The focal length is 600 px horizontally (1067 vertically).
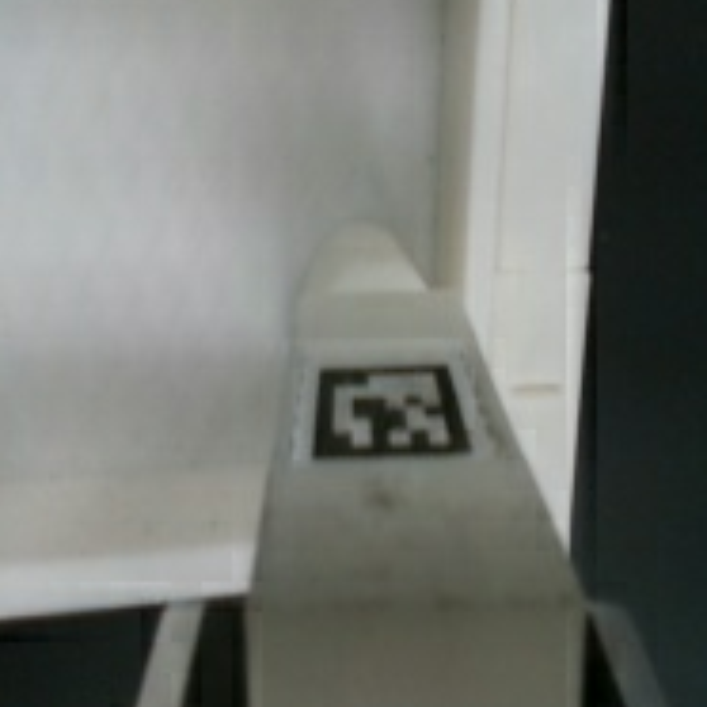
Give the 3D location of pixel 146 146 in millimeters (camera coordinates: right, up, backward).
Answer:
(-48, 27, -140)

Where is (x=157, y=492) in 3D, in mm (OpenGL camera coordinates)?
(-48, -19, -148)

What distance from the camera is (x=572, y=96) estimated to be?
0.122 metres

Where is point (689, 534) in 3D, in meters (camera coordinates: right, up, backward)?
(0.100, -0.030, -0.179)

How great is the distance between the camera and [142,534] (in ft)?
0.450

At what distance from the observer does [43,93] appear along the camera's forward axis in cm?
13.6

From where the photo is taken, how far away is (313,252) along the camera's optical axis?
14.8 centimetres

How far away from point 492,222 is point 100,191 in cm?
9.0

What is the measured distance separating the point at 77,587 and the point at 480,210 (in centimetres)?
9.8

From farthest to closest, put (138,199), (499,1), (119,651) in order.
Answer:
(119,651), (138,199), (499,1)

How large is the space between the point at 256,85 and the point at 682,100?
4.33 inches

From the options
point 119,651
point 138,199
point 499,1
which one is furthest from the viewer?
point 119,651

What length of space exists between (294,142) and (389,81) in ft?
0.080

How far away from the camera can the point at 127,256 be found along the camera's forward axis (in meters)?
0.144

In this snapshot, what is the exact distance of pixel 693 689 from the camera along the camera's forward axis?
190mm

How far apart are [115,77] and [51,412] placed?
0.160 ft

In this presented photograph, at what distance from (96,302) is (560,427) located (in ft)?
0.360

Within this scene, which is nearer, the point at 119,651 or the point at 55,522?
the point at 55,522

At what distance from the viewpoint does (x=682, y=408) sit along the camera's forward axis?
172mm

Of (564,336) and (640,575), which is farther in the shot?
(640,575)

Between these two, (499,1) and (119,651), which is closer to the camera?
(499,1)

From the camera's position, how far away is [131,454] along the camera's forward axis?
0.498 ft

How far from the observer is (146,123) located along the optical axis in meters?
0.139
